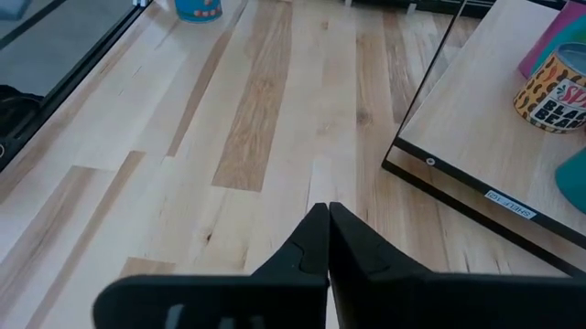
Q1. How far would my fingertips travel in a straight line to get to the orange-patterned can?
A1. roughly 29.5 cm

